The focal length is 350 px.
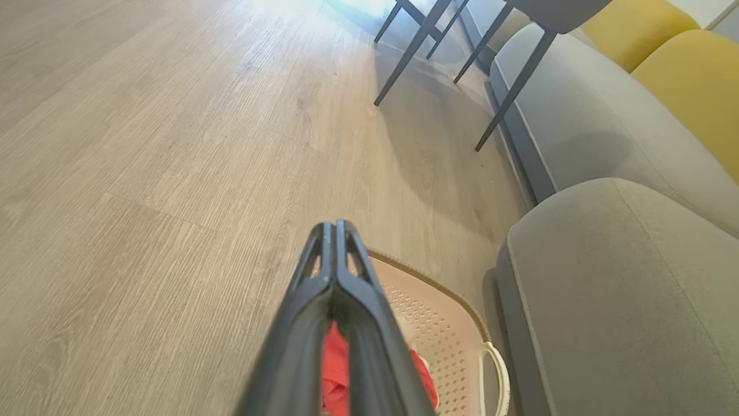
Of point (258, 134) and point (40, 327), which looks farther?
point (258, 134)

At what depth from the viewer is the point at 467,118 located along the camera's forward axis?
133.0 cm

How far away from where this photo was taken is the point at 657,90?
5.170 feet

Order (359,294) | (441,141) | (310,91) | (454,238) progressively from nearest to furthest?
1. (359,294)
2. (454,238)
3. (310,91)
4. (441,141)

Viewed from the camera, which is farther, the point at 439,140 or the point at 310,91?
the point at 439,140

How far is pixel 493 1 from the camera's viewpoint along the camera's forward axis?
5.995 ft

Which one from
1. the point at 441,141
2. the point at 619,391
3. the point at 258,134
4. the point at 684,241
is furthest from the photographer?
the point at 441,141

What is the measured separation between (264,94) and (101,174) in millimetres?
442

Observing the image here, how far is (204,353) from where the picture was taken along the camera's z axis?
46.5 cm

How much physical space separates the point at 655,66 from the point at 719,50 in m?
0.227

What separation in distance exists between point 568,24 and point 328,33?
30.17 inches

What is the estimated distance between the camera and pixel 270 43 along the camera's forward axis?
3.369ft

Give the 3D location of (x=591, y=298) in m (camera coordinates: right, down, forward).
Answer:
(0.334, 0.135, 0.557)

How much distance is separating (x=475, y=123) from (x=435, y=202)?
0.555m

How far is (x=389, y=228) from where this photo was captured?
789mm

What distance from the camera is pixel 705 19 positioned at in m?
1.924

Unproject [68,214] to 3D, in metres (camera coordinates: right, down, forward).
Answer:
(-0.448, 0.011, 0.482)

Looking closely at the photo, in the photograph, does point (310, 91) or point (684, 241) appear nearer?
point (684, 241)

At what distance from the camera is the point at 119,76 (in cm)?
68.5

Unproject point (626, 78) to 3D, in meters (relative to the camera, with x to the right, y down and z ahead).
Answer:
(0.901, -0.453, 1.243)

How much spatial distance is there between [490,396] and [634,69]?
6.384 feet

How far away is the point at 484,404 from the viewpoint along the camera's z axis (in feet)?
1.545

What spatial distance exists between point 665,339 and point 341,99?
87.2 centimetres
